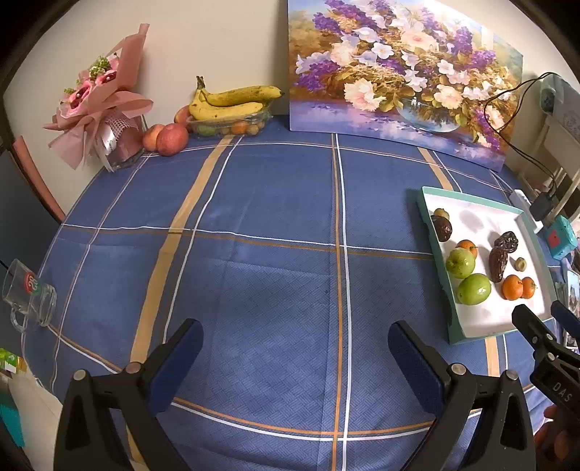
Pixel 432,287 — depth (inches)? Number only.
9.3
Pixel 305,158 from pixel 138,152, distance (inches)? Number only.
16.6
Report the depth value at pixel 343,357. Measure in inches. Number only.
7.9
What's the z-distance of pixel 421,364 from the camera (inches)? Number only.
2.7
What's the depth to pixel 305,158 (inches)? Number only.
14.4
